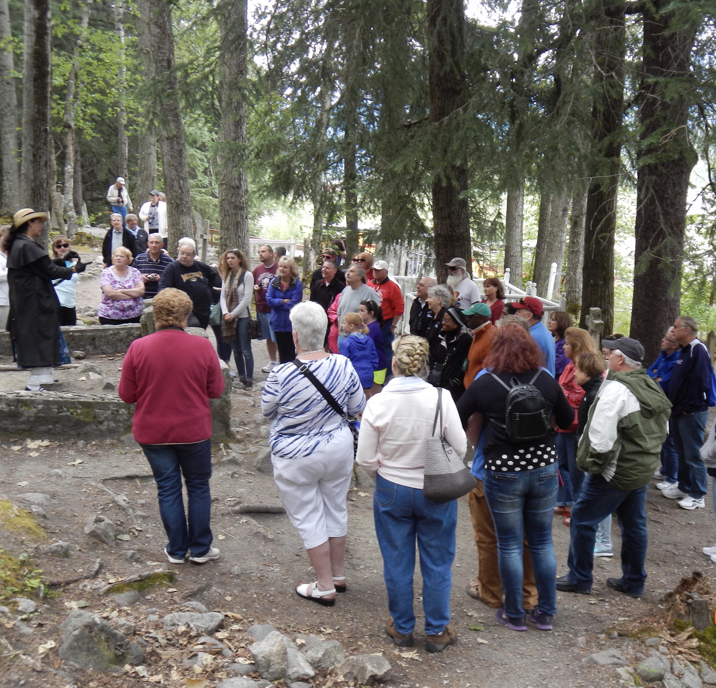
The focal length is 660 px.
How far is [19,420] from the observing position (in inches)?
244

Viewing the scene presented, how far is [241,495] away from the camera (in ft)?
19.4

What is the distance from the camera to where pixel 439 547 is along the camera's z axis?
150 inches

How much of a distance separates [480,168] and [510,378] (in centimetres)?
456

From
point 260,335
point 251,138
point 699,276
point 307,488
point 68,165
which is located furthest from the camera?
point 68,165

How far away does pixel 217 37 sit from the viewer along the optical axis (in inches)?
547

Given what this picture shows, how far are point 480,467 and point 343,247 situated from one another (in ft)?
23.1

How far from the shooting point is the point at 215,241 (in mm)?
26470

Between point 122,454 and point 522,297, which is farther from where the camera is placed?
point 522,297

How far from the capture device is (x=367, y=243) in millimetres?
10150

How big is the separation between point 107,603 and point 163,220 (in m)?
12.1

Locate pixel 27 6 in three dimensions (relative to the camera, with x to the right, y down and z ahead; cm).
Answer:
(-500, -511, 1002)

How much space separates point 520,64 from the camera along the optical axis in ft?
26.6

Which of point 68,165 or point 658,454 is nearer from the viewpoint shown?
point 658,454

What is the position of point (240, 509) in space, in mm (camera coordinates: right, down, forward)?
(-990, 1398, 5573)

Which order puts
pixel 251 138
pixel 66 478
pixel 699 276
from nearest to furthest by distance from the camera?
1. pixel 66 478
2. pixel 699 276
3. pixel 251 138

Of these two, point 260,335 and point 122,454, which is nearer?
point 122,454

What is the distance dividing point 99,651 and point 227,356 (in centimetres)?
613

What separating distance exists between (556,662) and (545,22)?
6710 millimetres

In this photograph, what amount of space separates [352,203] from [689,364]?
6932 millimetres

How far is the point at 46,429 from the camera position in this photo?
6.28 meters

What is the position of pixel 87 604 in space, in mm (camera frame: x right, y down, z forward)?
(-1485, 1434, 3631)

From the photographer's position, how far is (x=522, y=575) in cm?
426
